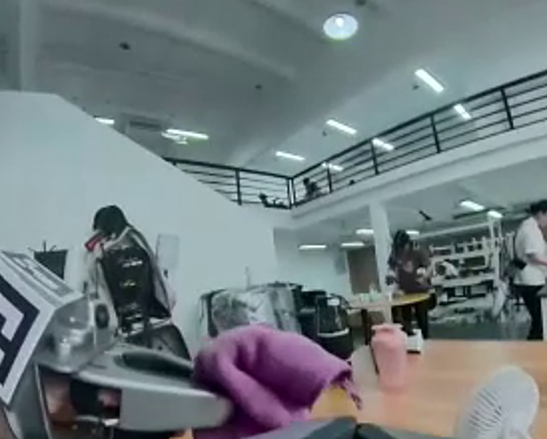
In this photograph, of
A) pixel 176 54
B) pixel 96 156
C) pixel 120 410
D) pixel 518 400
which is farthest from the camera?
pixel 176 54

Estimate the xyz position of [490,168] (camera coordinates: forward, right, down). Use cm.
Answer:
(358.8, 300.1, -84.8)

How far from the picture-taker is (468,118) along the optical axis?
4.07 meters

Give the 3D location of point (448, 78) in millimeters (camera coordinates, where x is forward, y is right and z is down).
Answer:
(4297, 2707, -2455)

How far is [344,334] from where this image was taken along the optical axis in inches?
31.27

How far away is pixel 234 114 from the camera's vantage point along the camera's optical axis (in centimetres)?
691.0

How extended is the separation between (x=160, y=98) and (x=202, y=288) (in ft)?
14.56

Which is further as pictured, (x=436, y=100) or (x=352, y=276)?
(x=352, y=276)

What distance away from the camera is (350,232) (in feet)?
21.00

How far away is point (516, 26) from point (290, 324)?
5.34m

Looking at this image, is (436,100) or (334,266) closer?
(436,100)

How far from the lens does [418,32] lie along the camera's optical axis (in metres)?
4.30

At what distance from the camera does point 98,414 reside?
155 millimetres

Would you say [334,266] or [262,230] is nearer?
[262,230]

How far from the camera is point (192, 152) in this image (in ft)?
24.63

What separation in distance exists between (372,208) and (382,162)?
84.0 centimetres

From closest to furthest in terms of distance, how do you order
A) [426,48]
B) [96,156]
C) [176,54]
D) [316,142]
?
[96,156], [426,48], [176,54], [316,142]

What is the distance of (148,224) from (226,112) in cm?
396.6

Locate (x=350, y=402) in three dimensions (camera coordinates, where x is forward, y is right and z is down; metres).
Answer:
(0.621, 0.166, 0.437)

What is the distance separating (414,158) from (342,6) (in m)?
2.83

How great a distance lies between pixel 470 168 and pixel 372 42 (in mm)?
2784

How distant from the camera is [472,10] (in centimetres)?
367.2

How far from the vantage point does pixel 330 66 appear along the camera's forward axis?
5.37m
